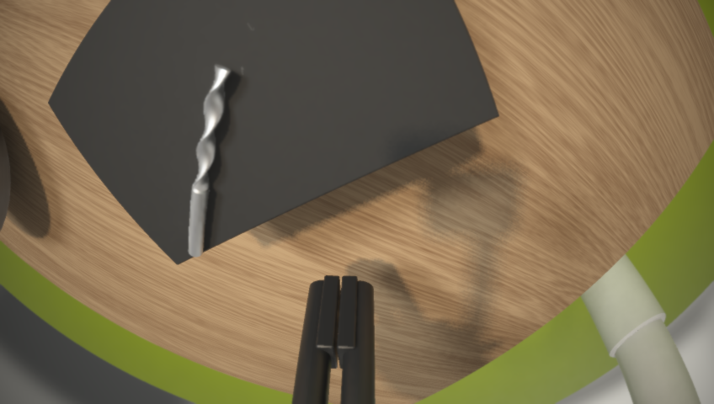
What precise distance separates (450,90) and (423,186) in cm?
8.3

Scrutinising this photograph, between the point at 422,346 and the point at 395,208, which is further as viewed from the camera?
the point at 422,346

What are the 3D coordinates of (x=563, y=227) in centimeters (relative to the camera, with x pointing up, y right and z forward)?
(-1.6, 12.9, 16.0)

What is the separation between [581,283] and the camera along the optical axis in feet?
0.63

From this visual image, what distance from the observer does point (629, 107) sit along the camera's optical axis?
0.373ft

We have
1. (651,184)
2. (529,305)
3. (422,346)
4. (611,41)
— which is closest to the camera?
(611,41)

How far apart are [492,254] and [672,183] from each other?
15.9 cm

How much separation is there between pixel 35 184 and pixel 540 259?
15.37 inches

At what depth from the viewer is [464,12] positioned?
0.329 ft

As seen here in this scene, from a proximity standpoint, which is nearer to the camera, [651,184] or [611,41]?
[611,41]

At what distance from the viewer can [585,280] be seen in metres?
0.19

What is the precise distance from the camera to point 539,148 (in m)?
0.13

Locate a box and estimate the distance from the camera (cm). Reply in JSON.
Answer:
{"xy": [282, 105], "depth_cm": 7.0}

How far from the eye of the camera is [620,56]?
10.0 centimetres

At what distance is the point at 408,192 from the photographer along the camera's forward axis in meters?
0.15

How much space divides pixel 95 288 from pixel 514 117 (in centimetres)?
37.0

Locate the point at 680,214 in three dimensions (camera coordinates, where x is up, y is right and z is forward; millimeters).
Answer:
(-79, 2089, 1171)

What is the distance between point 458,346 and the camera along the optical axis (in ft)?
0.78
